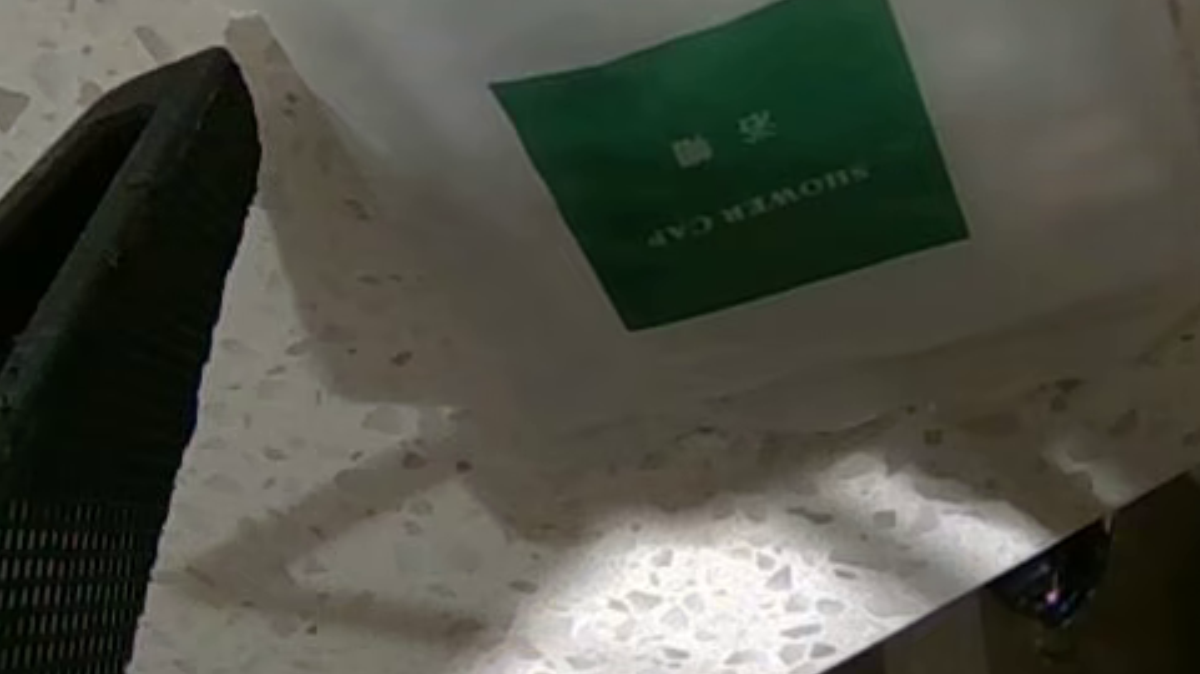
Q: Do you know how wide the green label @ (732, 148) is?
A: 1.1 in
